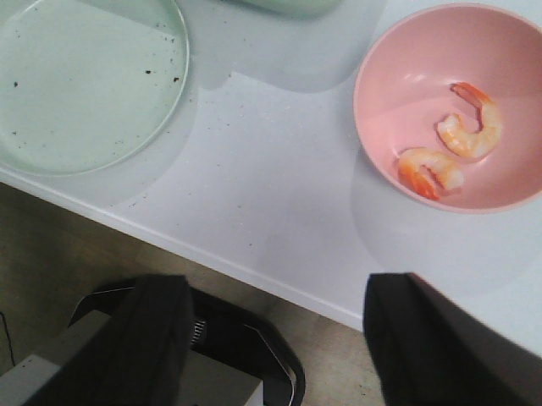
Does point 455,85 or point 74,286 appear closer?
point 455,85

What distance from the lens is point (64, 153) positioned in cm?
32.4

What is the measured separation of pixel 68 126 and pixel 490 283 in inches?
13.09

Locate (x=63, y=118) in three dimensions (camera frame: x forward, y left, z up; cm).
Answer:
(33.2, 16.7, 6.0)

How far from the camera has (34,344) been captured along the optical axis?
1.129m

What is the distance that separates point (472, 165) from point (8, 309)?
128.4cm

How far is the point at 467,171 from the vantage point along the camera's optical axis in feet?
0.926

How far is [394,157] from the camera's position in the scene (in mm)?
286

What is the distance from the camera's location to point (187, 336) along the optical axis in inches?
4.03

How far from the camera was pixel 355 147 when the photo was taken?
0.313 meters

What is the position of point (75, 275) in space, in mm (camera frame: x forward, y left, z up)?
(1159, 551, -225)

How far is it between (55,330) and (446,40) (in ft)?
3.940

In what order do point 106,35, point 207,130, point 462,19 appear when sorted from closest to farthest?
point 462,19 → point 207,130 → point 106,35

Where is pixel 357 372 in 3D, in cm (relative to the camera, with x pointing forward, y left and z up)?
(101.9, -20.3, -43.6)

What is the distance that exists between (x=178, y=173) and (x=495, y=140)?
0.745 ft

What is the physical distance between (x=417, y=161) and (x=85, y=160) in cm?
24.4

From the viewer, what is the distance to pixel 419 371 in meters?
0.078

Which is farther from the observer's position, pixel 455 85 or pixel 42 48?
pixel 42 48

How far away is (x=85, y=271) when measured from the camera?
3.801 ft

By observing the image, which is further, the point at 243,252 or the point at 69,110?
the point at 69,110

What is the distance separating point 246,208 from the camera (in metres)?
0.309

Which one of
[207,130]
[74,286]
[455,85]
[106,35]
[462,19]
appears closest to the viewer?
[462,19]

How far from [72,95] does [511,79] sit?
32.5 cm
